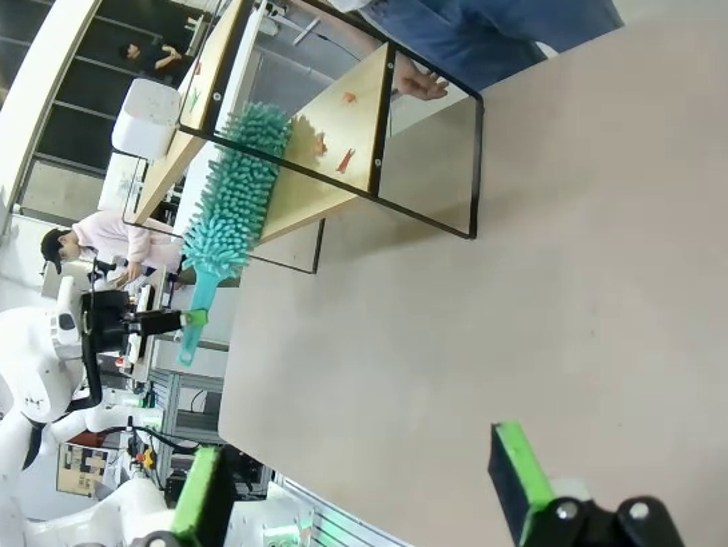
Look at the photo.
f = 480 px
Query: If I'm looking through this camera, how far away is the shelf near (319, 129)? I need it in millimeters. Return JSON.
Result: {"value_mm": 618}
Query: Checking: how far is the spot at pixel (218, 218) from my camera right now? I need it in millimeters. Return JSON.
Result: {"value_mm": 679}
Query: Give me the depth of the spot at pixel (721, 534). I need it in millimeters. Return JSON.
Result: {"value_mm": 253}
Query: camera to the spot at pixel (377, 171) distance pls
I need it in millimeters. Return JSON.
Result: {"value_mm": 491}
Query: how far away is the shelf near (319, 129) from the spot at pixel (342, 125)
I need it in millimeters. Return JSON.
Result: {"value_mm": 62}
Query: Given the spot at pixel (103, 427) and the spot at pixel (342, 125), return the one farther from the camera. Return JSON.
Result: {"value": "spot at pixel (103, 427)"}
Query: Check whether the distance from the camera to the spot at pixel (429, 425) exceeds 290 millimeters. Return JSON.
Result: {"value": true}
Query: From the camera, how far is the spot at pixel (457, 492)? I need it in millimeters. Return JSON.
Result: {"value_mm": 491}
